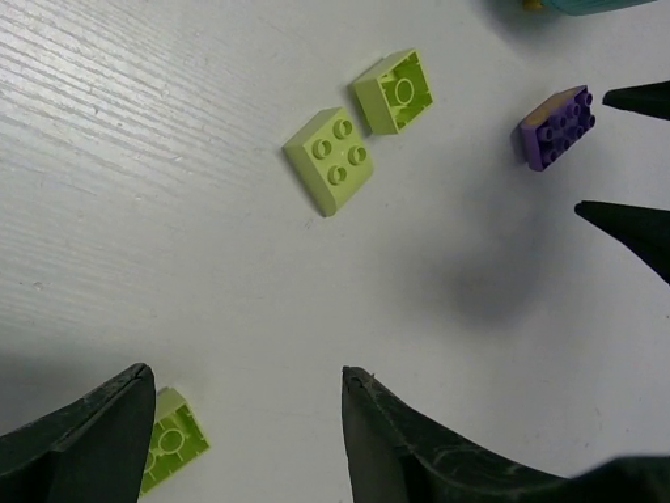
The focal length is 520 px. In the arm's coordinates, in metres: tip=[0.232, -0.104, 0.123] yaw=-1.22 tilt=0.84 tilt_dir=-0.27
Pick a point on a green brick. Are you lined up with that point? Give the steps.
Green brick: at (329, 156)
Going straight down, the gripper lands at: (124, 308)
Gap right in the image ≈ 0.098 m
Gap up in the image ≈ 0.071 m
Image right, in the arm's axes = (cos(yaw), sin(yaw)) = (cos(-1.22), sin(-1.22)) = (0.344, -0.939)
Image up, in the arm's axes = (-sin(yaw), cos(yaw)) = (0.939, 0.344)
Move = gap right × image right + gap up × image up = 0.098 × (0.344, -0.939) + 0.071 × (0.939, 0.344) = (0.100, -0.068) m
New position = tip + move = (0.232, -0.104) + (0.100, -0.068) = (0.332, -0.172) m
Length of the move = √(0.100² + (-0.068)²) = 0.121 m
Lined up (within 0.02 m)? 0.121 ≥ 0.02, so no
